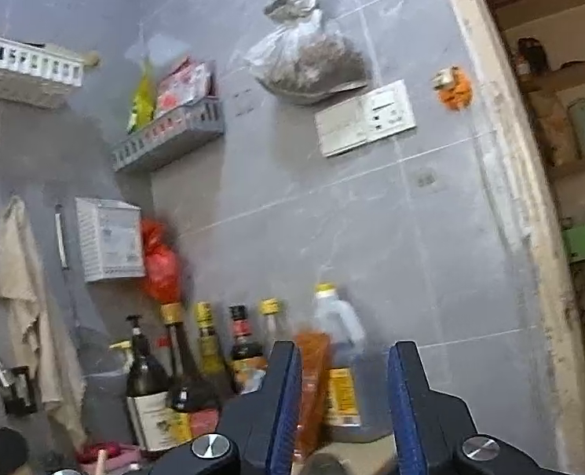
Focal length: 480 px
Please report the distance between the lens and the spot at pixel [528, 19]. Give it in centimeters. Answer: 182.0 cm
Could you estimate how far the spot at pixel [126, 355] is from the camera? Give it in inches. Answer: 35.2 in
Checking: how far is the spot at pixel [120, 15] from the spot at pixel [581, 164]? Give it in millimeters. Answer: 1717 mm
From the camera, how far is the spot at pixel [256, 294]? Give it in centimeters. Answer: 91.0 cm
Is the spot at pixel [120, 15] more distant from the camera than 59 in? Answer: No
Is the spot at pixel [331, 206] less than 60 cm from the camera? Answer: No
